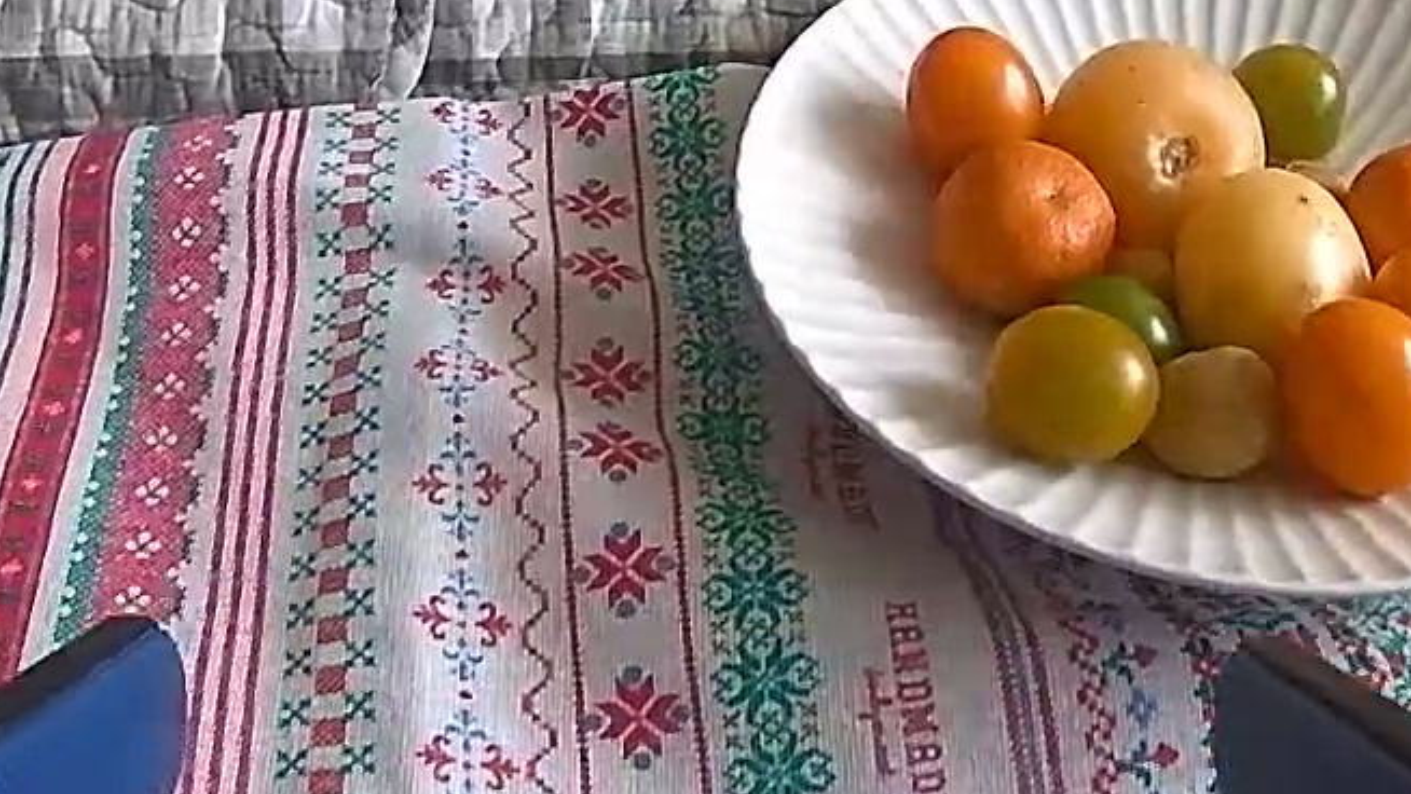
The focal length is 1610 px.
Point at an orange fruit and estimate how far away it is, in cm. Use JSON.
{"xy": [1019, 218], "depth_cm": 31.7}
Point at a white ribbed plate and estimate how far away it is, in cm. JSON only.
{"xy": [827, 180], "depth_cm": 34.4}
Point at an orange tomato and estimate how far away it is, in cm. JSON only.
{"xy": [1366, 393], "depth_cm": 27.1}
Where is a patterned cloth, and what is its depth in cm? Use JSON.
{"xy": [622, 726], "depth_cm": 27.9}
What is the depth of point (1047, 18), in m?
0.390
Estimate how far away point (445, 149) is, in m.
0.380
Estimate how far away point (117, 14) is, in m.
0.387
